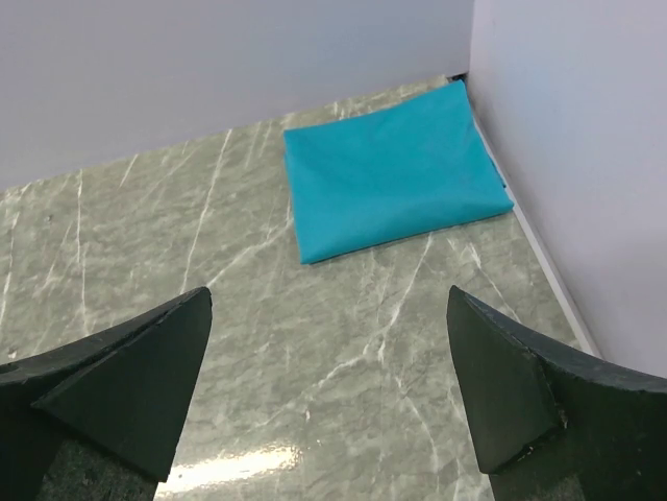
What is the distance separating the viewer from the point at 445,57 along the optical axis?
0.579 meters

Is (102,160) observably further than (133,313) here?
Yes

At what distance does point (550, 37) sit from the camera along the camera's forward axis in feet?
1.217

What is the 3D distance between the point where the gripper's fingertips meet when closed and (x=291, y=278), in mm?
318

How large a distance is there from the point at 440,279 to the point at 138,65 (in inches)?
18.06

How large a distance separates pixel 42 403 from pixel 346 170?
44.9cm

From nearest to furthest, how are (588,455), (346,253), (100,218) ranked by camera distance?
1. (588,455)
2. (346,253)
3. (100,218)

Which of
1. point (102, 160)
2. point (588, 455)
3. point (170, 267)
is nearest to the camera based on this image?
point (588, 455)

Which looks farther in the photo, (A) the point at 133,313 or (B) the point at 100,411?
(A) the point at 133,313

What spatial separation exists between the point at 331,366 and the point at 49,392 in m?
0.350

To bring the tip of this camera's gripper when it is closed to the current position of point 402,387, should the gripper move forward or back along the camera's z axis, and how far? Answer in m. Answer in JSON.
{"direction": "forward", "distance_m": 0.233}

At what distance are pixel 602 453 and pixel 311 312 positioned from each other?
385mm

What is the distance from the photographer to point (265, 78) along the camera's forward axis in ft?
1.844

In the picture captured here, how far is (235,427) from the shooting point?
1.277ft

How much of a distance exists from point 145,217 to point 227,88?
209 millimetres

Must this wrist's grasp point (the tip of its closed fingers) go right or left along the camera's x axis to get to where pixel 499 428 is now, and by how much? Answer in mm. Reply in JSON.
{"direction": "right", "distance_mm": 44}

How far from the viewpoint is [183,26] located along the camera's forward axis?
48.9 centimetres

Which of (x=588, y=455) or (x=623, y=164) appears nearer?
(x=588, y=455)

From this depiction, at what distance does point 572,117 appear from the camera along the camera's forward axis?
36.5 centimetres

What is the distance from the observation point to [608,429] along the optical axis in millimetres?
59

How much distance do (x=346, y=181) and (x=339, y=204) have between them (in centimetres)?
3.5

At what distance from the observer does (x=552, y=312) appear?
1.295 ft

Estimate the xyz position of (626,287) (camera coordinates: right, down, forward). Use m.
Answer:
(0.241, 0.033, 0.343)

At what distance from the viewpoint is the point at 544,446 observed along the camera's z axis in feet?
0.255

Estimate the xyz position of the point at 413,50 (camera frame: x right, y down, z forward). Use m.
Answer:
(0.099, -0.273, 0.563)

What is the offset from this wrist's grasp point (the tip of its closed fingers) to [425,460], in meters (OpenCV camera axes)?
(0.077, 0.163, 0.199)

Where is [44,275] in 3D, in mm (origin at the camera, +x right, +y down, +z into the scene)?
(-388, 35, 529)
